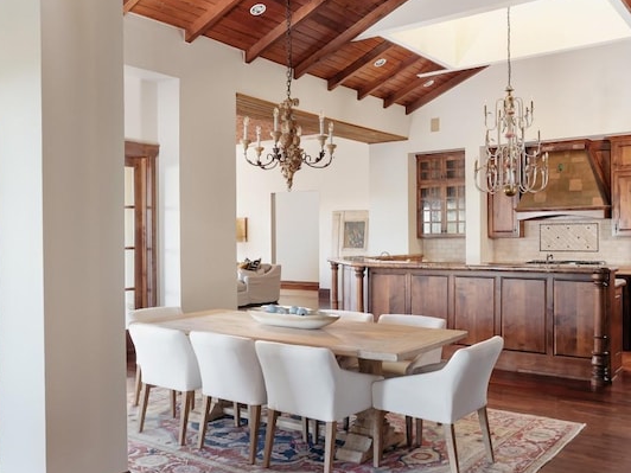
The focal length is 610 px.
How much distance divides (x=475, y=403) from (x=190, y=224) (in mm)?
3652

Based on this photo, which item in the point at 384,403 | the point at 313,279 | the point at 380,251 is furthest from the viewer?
the point at 313,279

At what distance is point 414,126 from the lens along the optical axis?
10.2m

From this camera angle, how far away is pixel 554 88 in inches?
355

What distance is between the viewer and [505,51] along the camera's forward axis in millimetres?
8108

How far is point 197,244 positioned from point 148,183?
88 centimetres

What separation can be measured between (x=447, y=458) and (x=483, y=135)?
6906mm

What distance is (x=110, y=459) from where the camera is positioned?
9.75ft

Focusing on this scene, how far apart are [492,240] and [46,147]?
8.38 metres

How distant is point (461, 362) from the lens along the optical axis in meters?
3.07

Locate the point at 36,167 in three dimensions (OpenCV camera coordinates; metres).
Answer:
(-1.26, -0.31, 2.75)

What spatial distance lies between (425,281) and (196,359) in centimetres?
307

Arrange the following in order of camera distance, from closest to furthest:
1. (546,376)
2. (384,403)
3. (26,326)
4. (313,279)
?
(26,326) → (384,403) → (546,376) → (313,279)

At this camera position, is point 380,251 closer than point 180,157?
No

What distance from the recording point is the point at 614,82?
8572 millimetres

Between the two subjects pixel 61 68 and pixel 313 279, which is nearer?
pixel 61 68

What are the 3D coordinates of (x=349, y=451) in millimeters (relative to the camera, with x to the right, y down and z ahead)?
(194, 1235, 3532)

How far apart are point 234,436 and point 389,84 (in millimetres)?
6332

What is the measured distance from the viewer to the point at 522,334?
18.7 ft

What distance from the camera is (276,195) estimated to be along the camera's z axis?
13.8m

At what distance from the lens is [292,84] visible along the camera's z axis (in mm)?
7517

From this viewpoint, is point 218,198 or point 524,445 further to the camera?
point 218,198

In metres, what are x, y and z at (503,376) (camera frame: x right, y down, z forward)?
(1.72, 1.28, 5.62)
